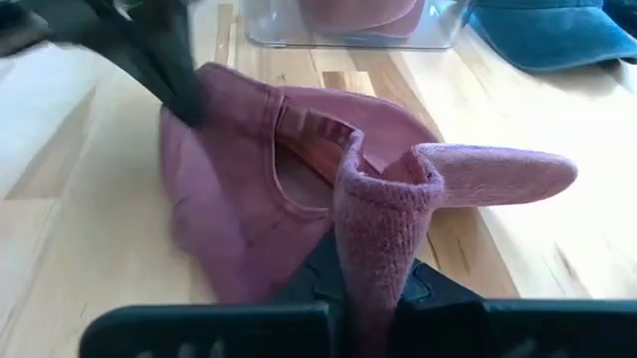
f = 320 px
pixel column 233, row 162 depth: 21 cm.
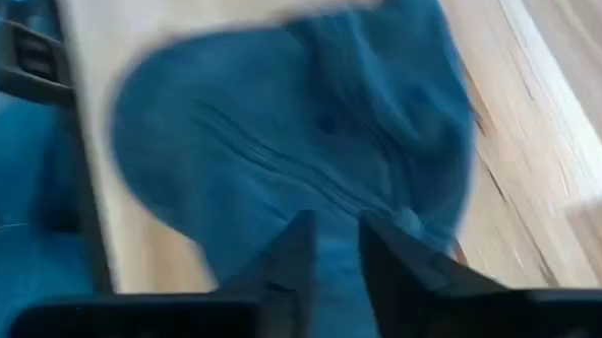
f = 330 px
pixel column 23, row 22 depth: 26 cm.
